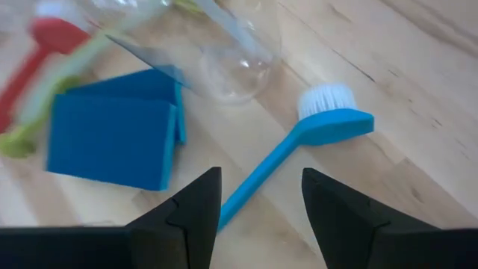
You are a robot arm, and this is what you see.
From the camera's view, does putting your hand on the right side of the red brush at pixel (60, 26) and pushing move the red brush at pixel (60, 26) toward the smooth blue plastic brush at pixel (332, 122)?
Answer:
No.
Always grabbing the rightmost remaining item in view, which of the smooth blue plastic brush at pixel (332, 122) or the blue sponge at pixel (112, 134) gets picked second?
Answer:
The blue sponge.
